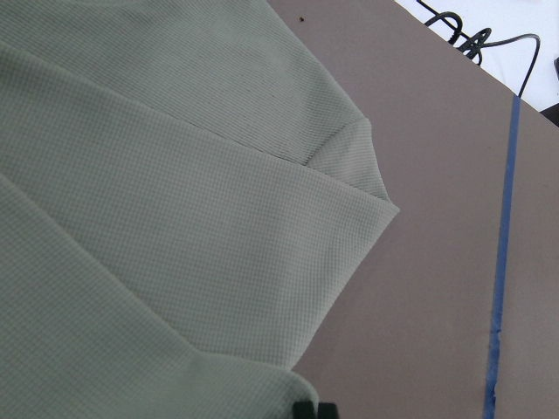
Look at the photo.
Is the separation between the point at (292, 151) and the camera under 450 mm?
Yes
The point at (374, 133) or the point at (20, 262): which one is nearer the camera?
The point at (20, 262)
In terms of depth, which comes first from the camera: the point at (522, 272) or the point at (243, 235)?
The point at (243, 235)
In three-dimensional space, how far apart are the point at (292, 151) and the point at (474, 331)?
176 mm
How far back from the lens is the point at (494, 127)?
351 mm
